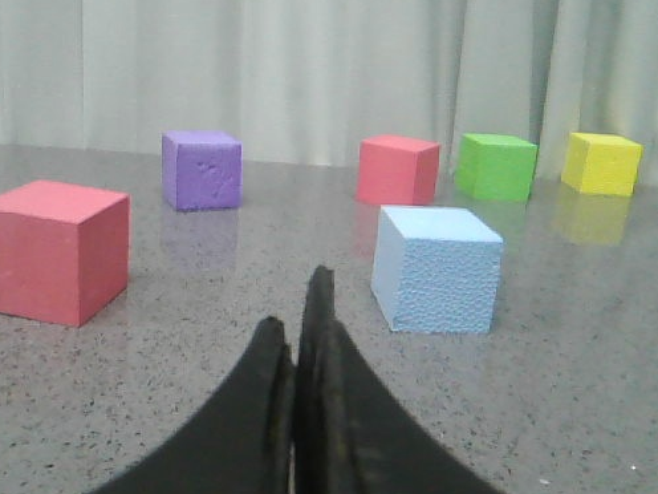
Depth of the larger red cube at (52, 250) from the viewer?
=> 34.4 cm
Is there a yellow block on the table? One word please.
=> Yes
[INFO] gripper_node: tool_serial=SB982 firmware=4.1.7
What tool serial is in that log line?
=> The tool serial is SB982.
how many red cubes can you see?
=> There are two red cubes.
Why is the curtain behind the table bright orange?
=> The curtain isn't orange, it's a pale whitish grey.
